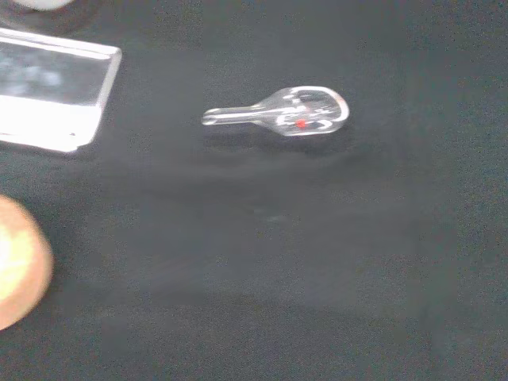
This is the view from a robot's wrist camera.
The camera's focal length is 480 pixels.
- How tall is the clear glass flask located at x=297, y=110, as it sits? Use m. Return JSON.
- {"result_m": 0.023}
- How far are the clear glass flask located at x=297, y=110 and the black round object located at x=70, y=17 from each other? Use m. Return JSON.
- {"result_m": 0.205}
